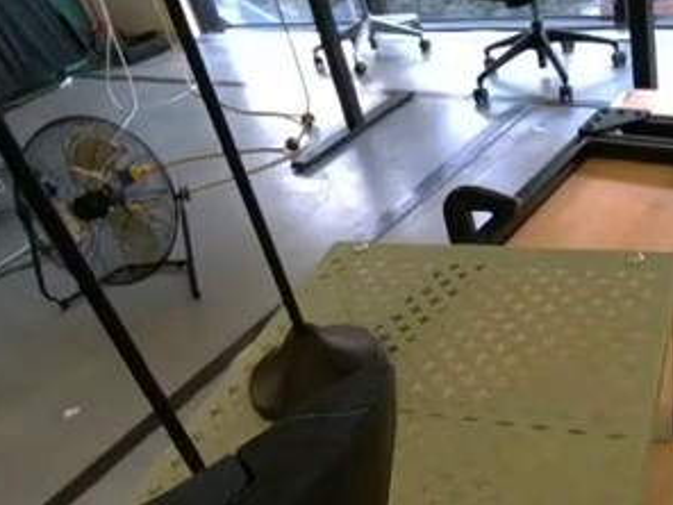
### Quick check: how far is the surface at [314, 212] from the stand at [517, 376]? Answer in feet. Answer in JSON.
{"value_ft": 8.2}

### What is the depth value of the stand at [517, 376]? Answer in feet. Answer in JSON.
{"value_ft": 1.1}

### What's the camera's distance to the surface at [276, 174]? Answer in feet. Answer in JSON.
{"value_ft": 10.5}

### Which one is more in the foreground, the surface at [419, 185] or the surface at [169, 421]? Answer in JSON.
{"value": "surface at [169, 421]"}

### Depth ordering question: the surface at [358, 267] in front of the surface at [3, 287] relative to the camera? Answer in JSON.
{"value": true}

